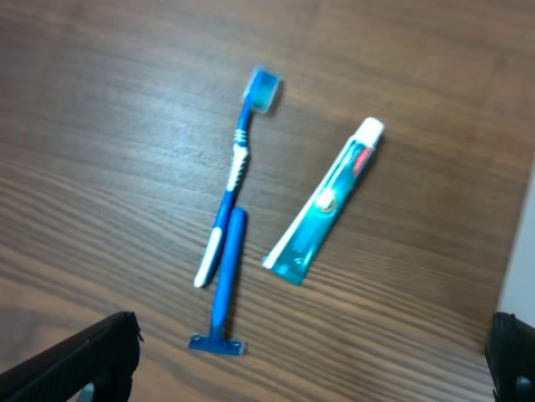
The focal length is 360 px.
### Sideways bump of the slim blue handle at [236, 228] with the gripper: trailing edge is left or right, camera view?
Right

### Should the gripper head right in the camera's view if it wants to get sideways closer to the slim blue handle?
No

